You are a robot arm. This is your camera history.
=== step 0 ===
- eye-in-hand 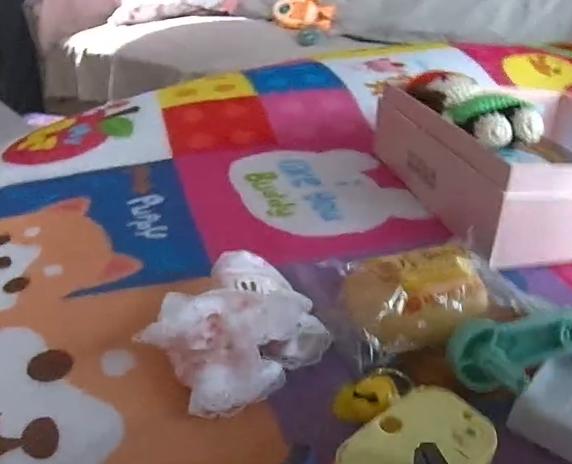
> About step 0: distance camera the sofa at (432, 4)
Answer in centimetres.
140.1
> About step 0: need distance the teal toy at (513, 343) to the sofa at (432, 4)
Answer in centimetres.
139.9
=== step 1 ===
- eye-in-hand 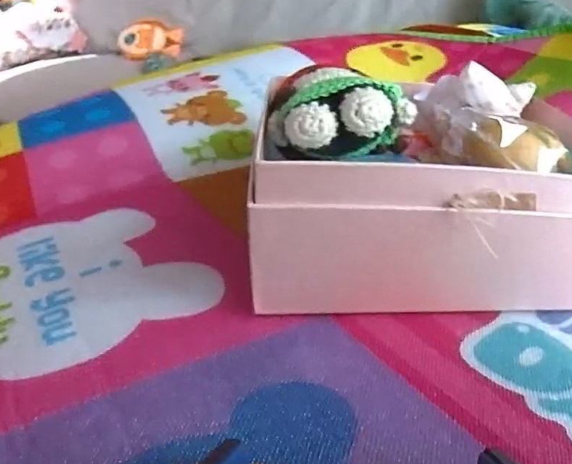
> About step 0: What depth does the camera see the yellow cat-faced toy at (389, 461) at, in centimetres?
15.8
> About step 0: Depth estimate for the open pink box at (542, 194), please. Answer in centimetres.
29.6
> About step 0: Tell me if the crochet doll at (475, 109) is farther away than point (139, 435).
yes
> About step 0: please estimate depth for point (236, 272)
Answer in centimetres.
24.5
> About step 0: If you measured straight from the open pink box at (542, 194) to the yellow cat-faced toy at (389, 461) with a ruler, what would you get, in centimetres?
20.6
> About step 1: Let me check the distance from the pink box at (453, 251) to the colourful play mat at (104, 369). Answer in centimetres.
15.1
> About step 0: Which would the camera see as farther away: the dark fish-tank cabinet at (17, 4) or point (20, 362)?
dark fish-tank cabinet at (17, 4)
